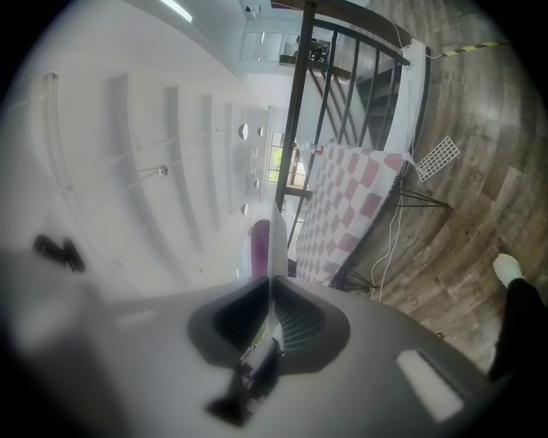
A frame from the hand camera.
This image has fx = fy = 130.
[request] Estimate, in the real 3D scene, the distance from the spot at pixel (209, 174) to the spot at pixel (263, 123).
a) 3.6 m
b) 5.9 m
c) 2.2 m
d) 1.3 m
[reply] a)
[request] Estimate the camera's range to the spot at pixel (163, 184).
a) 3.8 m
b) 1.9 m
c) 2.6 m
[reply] c)
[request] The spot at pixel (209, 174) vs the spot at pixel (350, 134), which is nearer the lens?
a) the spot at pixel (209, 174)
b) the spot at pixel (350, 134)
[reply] b)
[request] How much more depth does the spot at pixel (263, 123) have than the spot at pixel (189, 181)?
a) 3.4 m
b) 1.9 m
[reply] b)
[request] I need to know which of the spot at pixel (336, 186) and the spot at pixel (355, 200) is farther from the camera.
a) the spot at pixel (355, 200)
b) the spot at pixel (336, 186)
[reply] b)
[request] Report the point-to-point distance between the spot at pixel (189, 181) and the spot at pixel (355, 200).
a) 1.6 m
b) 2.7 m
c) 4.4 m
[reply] c)
